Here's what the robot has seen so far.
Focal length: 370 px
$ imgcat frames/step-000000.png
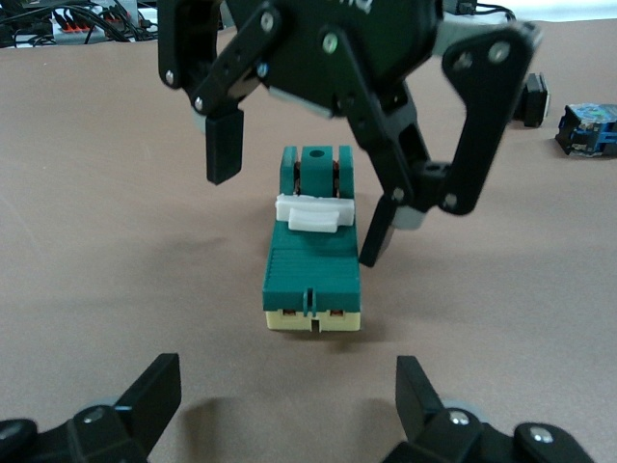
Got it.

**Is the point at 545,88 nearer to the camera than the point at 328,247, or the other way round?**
point at 328,247

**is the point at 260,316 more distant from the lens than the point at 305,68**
Yes

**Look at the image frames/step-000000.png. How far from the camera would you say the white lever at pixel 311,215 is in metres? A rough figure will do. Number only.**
0.18

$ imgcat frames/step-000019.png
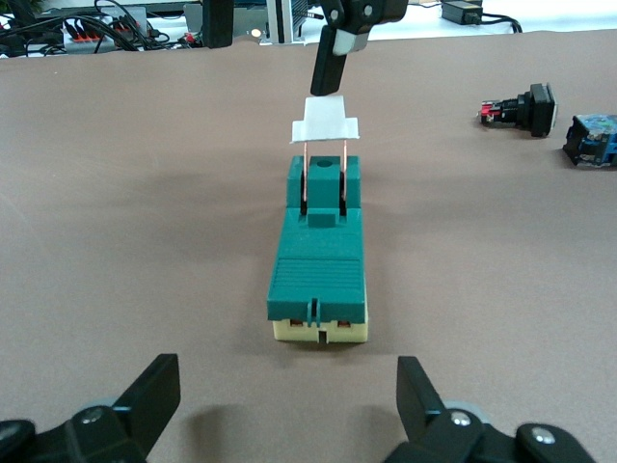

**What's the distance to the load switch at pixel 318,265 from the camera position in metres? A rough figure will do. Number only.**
0.18

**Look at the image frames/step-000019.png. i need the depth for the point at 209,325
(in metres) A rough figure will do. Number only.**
0.19

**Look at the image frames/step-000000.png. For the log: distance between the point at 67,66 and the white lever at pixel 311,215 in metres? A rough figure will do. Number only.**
0.60

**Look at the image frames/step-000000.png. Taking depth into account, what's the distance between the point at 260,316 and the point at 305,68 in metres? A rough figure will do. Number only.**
0.12

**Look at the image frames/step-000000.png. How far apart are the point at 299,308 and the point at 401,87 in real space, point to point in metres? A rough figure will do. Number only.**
0.10

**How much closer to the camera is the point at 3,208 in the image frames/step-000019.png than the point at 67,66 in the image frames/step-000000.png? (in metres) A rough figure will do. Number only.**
0.28

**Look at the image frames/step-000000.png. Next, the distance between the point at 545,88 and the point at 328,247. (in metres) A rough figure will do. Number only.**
0.28

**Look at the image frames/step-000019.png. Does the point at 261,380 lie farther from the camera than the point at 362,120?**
No

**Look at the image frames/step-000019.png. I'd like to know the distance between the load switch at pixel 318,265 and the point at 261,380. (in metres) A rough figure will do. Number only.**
0.06

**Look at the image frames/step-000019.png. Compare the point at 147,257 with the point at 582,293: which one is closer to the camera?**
point at 582,293

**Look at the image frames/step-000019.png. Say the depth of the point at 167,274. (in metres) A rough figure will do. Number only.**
0.22

